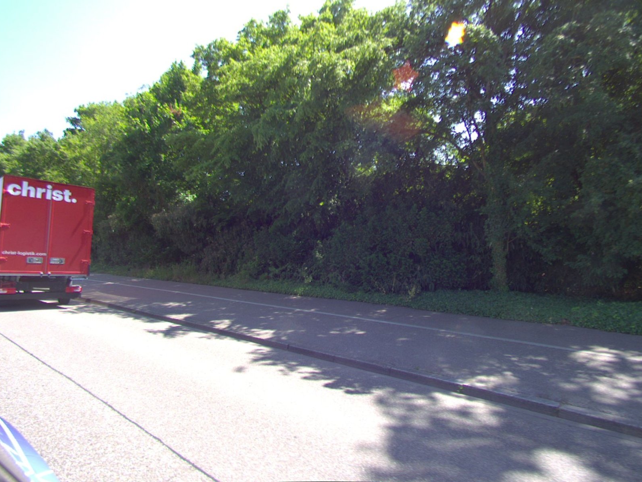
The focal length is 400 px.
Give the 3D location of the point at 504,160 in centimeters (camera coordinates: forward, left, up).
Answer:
(1031, -476, 202)

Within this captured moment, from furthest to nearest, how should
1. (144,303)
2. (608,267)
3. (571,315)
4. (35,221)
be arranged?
(144,303)
(35,221)
(608,267)
(571,315)

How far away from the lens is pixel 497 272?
1176 centimetres

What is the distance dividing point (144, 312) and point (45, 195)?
12.4 ft

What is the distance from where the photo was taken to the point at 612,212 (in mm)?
9240

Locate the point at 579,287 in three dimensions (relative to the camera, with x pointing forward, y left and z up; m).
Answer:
(11.20, -7.33, -1.29)

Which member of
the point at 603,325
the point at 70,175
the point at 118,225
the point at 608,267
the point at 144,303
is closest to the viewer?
the point at 603,325

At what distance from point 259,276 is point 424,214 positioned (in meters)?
7.05

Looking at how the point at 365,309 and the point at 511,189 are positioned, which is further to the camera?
the point at 365,309

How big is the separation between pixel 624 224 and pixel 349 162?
7.37m

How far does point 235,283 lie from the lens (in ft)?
51.7

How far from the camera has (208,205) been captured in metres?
21.0

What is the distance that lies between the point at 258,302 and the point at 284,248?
8.63ft

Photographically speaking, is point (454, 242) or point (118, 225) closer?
point (454, 242)

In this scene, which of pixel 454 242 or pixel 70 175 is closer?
pixel 454 242

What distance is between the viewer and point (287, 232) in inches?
613

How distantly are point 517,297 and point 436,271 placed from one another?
212 centimetres

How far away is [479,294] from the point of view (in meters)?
10.7

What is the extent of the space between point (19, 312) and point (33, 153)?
30.3 meters

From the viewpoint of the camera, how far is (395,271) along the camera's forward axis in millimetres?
11133

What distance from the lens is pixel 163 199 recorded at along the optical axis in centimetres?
2058

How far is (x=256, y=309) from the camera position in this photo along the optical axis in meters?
11.1

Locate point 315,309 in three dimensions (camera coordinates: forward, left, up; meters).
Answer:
(10.92, 0.15, -1.81)
